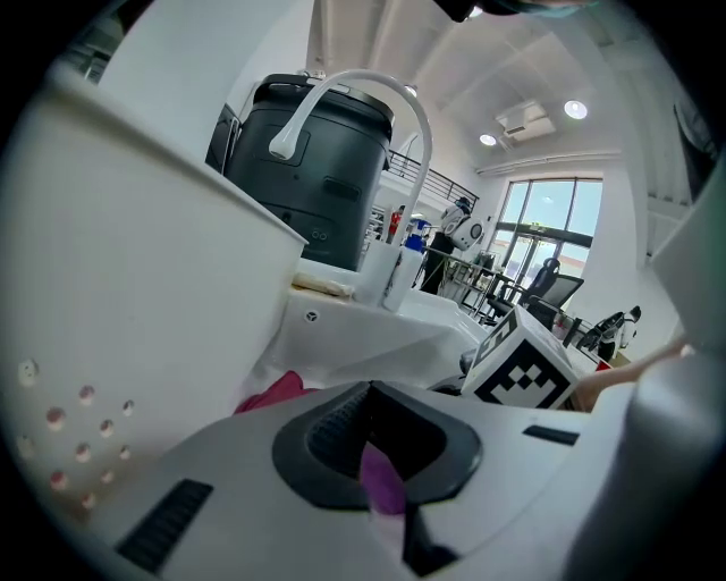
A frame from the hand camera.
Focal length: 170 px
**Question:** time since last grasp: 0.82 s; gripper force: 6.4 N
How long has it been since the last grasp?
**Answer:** 0.82 s

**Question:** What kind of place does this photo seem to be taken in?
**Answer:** A bright indoor lab or workshop

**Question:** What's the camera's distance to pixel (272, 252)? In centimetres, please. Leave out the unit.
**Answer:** 12.7

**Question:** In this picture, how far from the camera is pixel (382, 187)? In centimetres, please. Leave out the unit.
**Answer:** 490.4

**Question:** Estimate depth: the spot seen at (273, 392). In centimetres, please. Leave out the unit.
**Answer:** 19.6

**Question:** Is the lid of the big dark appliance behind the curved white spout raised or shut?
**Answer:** It looks shut.

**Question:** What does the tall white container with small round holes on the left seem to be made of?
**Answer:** White plastic

